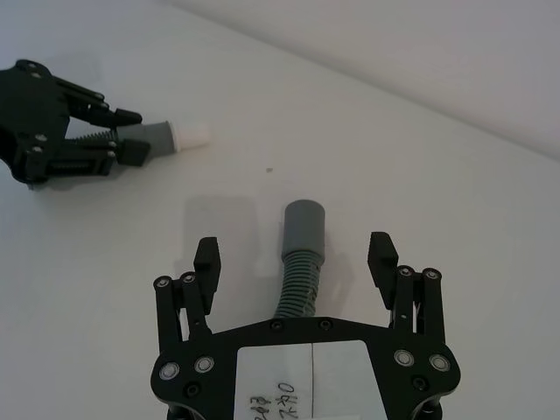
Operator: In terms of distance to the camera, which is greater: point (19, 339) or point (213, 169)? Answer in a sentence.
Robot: Of point (19, 339) and point (213, 169), the one farther from the camera is point (213, 169).
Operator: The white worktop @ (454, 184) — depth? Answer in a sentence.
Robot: The white worktop @ (454, 184) lies at roughly 26.8 cm from the camera.
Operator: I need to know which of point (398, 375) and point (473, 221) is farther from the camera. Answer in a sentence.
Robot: Of point (398, 375) and point (473, 221), the one sitting further away is point (473, 221).
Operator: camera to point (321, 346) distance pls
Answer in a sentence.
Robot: From where the picture was taken, point (321, 346) is about 10.8 cm away.
